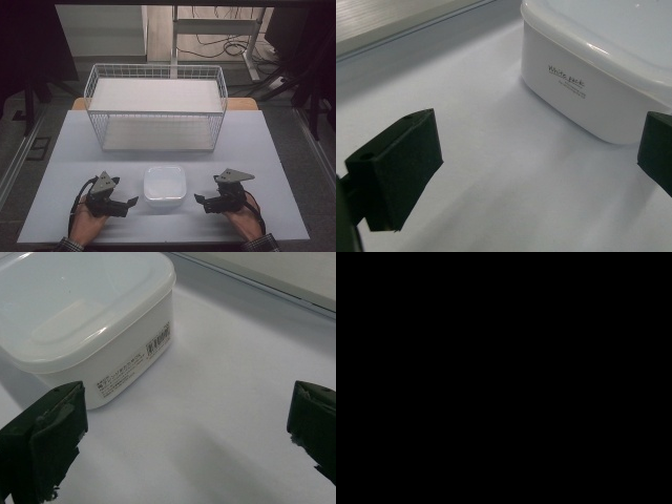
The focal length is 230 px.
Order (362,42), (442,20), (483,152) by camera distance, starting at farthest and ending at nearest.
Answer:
(442,20) > (362,42) > (483,152)

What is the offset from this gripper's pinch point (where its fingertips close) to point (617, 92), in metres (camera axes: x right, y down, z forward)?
(0.043, -0.020, 0.010)

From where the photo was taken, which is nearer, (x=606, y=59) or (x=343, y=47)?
(x=606, y=59)

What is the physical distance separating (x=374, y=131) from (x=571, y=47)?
13.3cm

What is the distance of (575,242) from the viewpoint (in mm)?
119

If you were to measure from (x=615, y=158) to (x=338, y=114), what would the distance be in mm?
188

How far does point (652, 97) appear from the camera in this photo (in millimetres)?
107

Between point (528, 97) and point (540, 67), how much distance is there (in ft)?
0.106

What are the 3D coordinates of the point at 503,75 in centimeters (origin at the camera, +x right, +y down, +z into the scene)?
(0.0, -4.2, 19.0)

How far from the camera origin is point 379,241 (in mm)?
117

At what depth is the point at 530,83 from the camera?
16.8 centimetres

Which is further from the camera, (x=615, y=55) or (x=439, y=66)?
(x=439, y=66)

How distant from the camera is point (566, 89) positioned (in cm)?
14.5

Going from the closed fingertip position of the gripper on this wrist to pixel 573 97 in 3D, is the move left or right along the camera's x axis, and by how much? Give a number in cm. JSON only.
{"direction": "right", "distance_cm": 2.6}

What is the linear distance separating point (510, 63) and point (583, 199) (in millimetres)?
126

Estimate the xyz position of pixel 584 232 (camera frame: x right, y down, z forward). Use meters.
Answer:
(0.044, 0.059, 0.121)

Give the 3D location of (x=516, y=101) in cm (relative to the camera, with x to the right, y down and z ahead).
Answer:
(1.0, -1.9, 17.5)

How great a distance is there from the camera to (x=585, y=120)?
0.151m

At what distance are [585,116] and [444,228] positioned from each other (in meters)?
0.108

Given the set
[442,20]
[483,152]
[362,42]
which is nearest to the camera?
[483,152]

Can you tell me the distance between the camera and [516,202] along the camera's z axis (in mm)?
130

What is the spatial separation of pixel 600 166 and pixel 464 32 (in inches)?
6.73

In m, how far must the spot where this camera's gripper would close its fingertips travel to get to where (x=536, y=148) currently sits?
0.043

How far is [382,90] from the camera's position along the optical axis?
0.175 meters

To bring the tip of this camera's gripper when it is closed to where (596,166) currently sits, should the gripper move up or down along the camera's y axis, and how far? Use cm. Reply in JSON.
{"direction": "down", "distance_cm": 2.5}

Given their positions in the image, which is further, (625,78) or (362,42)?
(362,42)

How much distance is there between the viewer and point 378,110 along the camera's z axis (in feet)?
0.539
